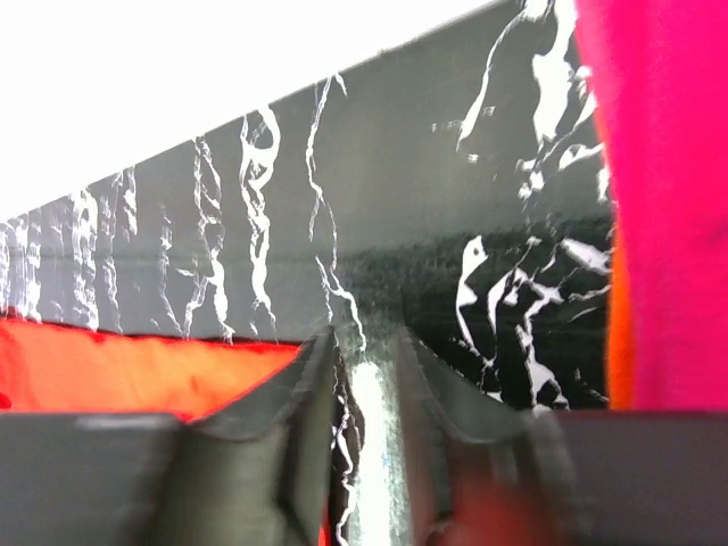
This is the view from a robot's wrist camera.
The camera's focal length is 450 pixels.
### For this image, determine the depth of pixel (463,158). Answer in cm. Roughly is fine.
14 centimetres.

### In terms of distance to the camera, which is greater: pixel (511,358) or pixel (93,249)?
Pixel (93,249).

### Pixel (400,242) closer than pixel (83,345)? (Y/N)
Y.

### distance pixel (400,242) and pixel (511,358)
Answer in cm. Roughly is fine.
5 centimetres.

### Determine the distance from pixel (313,371) to pixel (402,374). Answer in cm. Roughly is fine.
3 centimetres.

### What depth would a depth sensor at the camera report for pixel (313,371)? Answer in cm. Roughly is fine.
10 centimetres.

### How distant is pixel (93,249) from pixel (463,158)? Answer in cm. Roughly is fine.
30 centimetres.

### I'm checking: pixel (402,374) further than 20 centimetres from the camera? (Y/N)
N.

